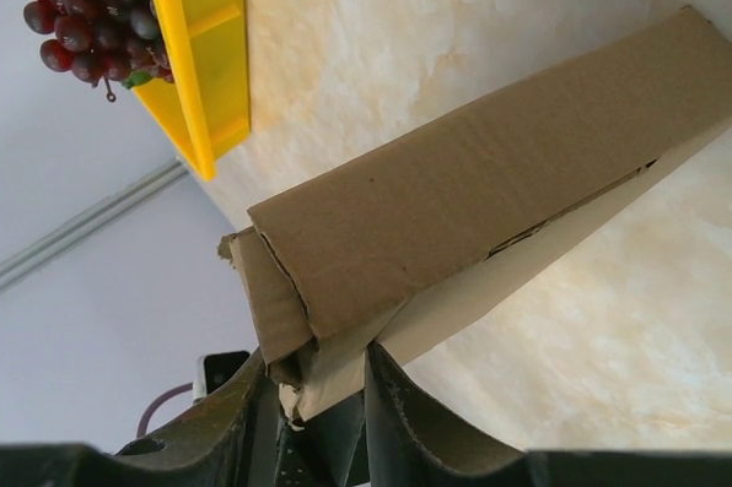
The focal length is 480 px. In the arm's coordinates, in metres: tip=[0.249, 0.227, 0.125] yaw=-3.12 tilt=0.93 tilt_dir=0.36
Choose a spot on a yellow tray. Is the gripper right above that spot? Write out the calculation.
Yellow tray: pixel (200, 111)
Spot straight below the gripper: (577, 162)
Error right in the image ≈ -0.232 m
Error up in the image ≈ -0.123 m, after correcting for the viewing angle (in raw pixels, the point is above the landing spot)
Image right, in the arm's axes = (cos(yaw), sin(yaw)) = (cos(-3.12), sin(-3.12)) = (-1.000, -0.022)
Image up, in the arm's axes = (-sin(yaw), cos(yaw)) = (0.022, -1.000)
Move = error right * image right + error up * image up = -0.232 * (-1.000, -0.022) + (-0.123) * (0.022, -1.000) = (0.229, 0.128) m
New position = tip + move = (0.249, 0.227) + (0.229, 0.128) = (0.478, 0.355) m
Distance to move = sqrt(0.229^2 + 0.128^2) = 0.262 m
Lined up (within 0.02 m)? 0.262 >= 0.02, so no
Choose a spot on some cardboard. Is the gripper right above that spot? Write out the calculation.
Cardboard: pixel (446, 217)
Spot straight below the gripper: (577, 162)
Error right in the image ≈ 0.007 m, after correcting for the viewing angle (in raw pixels, the point is left of the landing spot)
Error up in the image ≈ 0.058 m, after correcting for the viewing angle (in raw pixels, the point is below the landing spot)
Image right, in the arm's axes = (cos(yaw), sin(yaw)) = (cos(-3.12), sin(-3.12)) = (-1.000, -0.022)
Image up, in the arm's axes = (-sin(yaw), cos(yaw)) = (0.022, -1.000)
Move = error right * image right + error up * image up = 0.007 * (-1.000, -0.022) + 0.058 * (0.022, -1.000) = (-0.006, -0.058) m
New position = tip + move = (0.249, 0.227) + (-0.006, -0.058) = (0.243, 0.169) m
Distance to move = sqrt((-0.006)^2 + (-0.058)^2) = 0.058 m
Lined up (within 0.02 m)? 0.058 >= 0.02, so no
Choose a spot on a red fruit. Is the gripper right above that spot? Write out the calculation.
Red fruit: pixel (57, 58)
Spot straight below the gripper: (577, 162)
Error right in the image ≈ -0.291 m
Error up in the image ≈ -0.082 m, after correcting for the viewing angle (in raw pixels, the point is above the landing spot)
Image right, in the arm's axes = (cos(yaw), sin(yaw)) = (cos(-3.12), sin(-3.12)) = (-1.000, -0.022)
Image up, in the arm's axes = (-sin(yaw), cos(yaw)) = (0.022, -1.000)
Move = error right * image right + error up * image up = -0.291 * (-1.000, -0.022) + (-0.082) * (0.022, -1.000) = (0.289, 0.088) m
New position = tip + move = (0.249, 0.227) + (0.289, 0.088) = (0.538, 0.315) m
Distance to move = sqrt(0.289^2 + 0.088^2) = 0.302 m
Lined up (within 0.02 m)? 0.302 >= 0.02, so no
